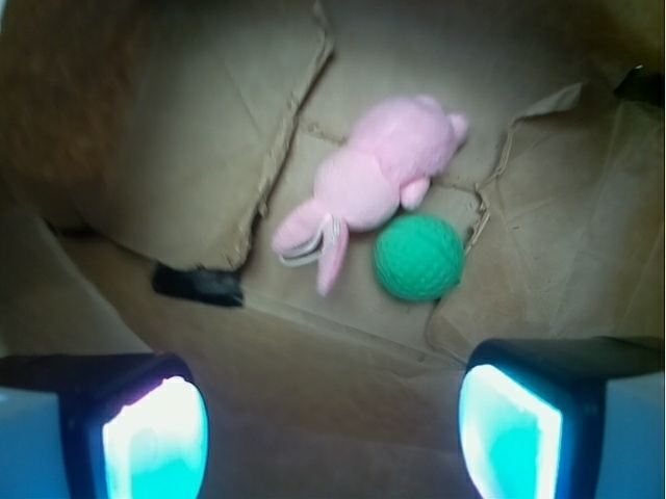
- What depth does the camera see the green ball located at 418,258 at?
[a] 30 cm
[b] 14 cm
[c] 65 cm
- [b] 14 cm
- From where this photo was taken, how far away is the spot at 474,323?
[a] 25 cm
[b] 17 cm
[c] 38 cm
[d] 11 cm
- [b] 17 cm
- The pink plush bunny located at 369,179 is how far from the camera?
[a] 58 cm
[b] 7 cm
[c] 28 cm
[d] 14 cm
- [d] 14 cm
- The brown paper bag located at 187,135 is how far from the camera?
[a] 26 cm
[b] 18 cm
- [b] 18 cm
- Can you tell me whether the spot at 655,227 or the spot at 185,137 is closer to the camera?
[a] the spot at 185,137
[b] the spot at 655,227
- [b] the spot at 655,227
